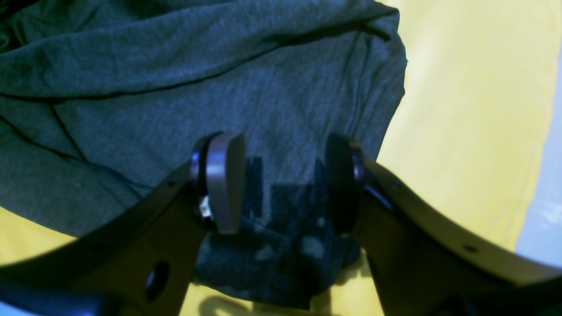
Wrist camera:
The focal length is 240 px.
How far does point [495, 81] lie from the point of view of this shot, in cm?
Approx. 16.7cm
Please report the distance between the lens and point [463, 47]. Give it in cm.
Approx. 16.3cm
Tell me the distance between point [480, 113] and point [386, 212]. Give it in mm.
Approx. 150mm
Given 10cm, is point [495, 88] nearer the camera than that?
Nope
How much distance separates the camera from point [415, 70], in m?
Approx. 0.158m
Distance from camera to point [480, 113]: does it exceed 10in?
Nope
